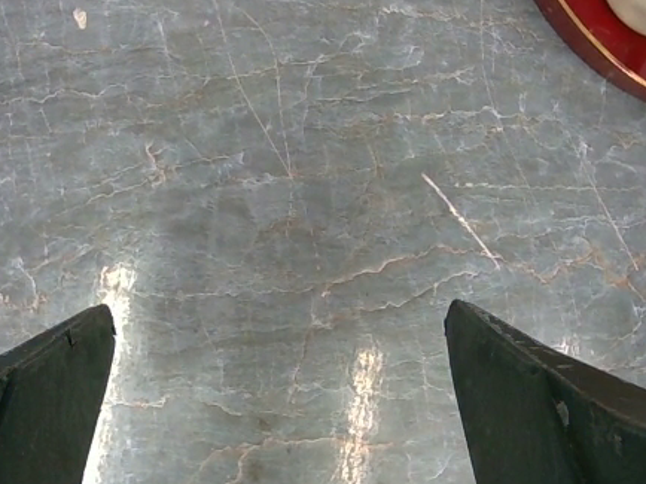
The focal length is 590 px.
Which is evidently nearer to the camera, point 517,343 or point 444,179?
point 517,343

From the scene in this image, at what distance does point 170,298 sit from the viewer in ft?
0.973

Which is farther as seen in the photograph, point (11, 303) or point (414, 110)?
point (414, 110)

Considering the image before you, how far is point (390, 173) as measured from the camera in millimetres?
326

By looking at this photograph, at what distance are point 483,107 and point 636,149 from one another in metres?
0.101

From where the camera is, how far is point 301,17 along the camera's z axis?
1.049ft

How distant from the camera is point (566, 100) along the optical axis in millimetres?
352

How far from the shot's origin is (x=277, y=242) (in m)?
0.310

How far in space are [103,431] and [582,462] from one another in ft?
0.844

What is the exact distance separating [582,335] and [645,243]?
69 millimetres

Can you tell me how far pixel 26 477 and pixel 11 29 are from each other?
263 mm

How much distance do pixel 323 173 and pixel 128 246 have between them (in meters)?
0.110

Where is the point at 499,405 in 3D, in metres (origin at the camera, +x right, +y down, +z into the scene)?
(0.034, 0.032, 0.115)

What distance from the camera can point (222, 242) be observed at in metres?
0.304

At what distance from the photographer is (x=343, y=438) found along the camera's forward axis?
1.024 feet

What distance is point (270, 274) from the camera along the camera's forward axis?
30.8 centimetres

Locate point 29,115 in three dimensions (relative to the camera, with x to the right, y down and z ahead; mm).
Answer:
(-149, -64, 286)

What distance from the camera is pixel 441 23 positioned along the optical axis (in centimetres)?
33.7

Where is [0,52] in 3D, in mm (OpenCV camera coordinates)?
(-163, -96, 284)

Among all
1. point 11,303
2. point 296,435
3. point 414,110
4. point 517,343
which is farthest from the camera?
point 414,110

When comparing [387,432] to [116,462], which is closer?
[116,462]

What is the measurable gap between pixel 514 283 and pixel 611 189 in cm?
8.4

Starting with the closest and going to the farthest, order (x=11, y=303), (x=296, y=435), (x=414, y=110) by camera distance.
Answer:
(x=11, y=303)
(x=296, y=435)
(x=414, y=110)
